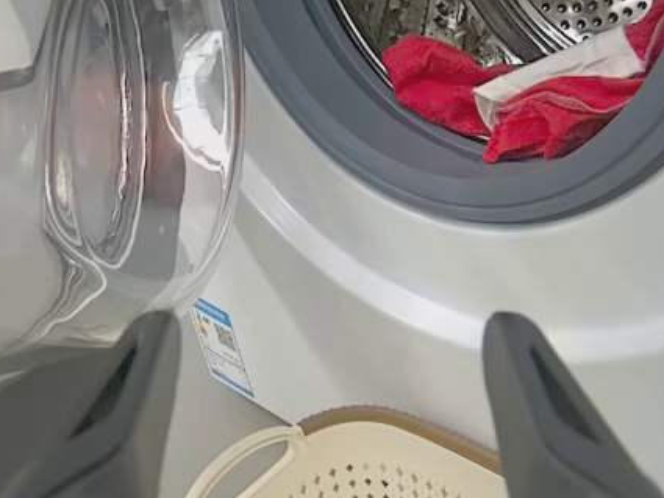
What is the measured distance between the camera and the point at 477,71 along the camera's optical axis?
0.493 metres

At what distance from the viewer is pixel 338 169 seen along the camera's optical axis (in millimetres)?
506

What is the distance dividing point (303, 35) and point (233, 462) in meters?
0.286

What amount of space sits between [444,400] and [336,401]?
0.135 m

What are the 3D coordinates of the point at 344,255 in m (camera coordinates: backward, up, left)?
(-0.535, -0.003, -0.007)

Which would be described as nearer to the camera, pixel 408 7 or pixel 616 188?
pixel 616 188

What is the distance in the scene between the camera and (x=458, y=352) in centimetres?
48.4

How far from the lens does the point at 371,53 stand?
52.7 centimetres

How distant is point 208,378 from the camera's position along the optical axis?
2.653ft

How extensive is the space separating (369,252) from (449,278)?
6.4cm

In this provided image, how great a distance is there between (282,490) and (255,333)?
15.5cm

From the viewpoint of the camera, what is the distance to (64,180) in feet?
0.941

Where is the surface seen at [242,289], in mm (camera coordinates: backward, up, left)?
(-643, -33, 76)

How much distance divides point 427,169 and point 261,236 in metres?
0.161

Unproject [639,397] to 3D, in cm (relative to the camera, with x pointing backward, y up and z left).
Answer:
(-40.1, -7.5, -15.6)

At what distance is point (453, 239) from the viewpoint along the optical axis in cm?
46.6

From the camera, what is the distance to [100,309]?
1.021 ft

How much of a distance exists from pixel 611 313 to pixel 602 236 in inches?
1.69

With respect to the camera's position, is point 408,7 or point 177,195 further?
point 408,7

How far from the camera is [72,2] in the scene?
0.928 ft
